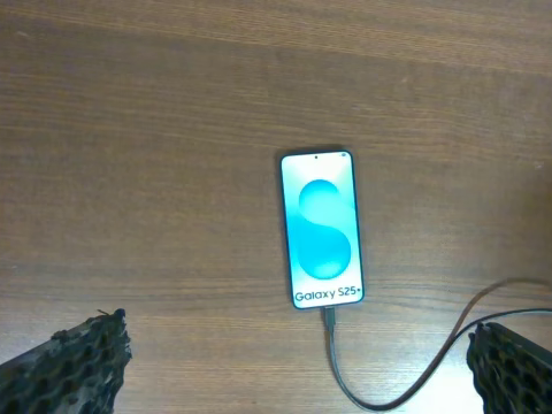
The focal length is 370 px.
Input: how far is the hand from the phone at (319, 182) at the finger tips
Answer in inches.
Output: 11.6 in.
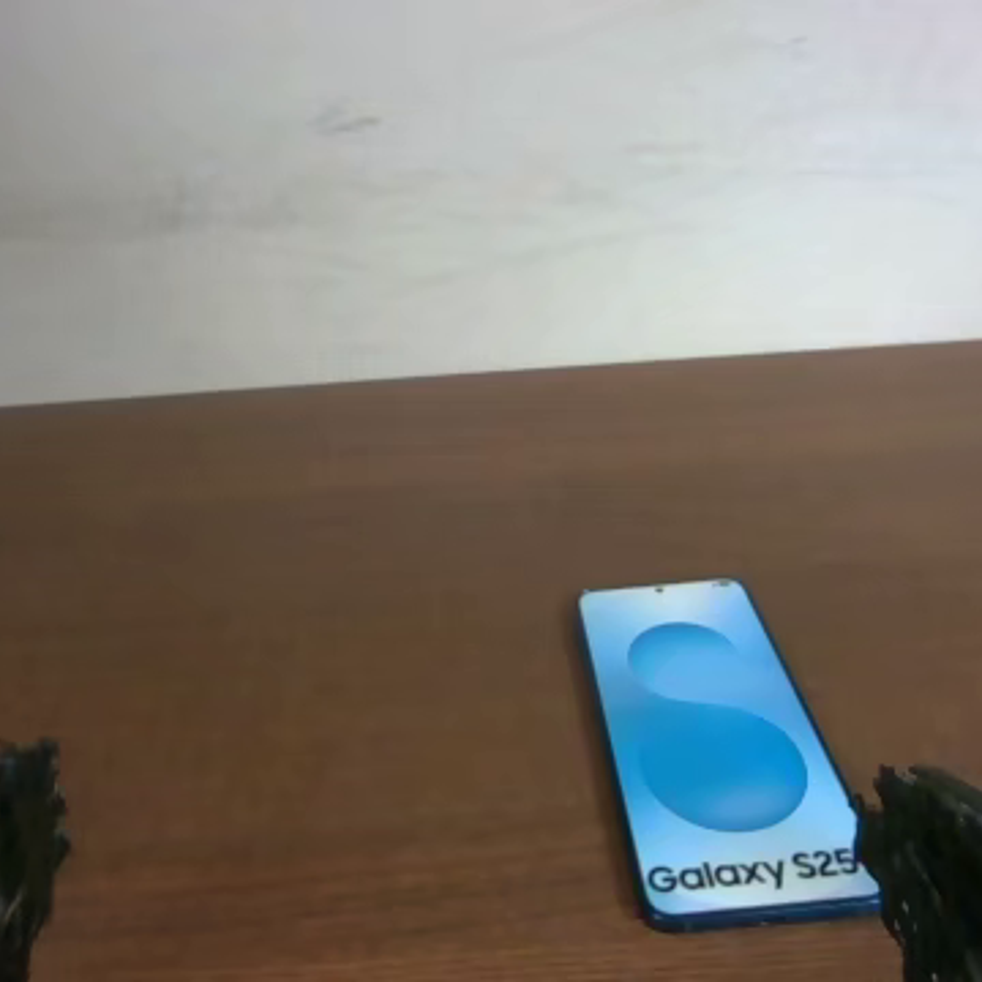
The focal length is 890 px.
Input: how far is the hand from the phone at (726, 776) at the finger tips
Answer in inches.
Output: 9.1 in.
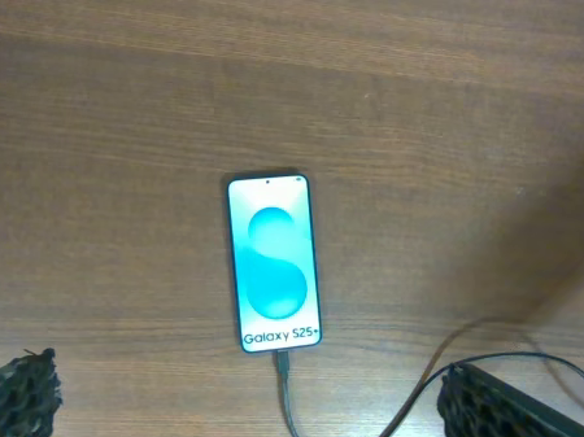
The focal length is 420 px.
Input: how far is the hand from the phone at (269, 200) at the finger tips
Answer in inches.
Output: 11.7 in.
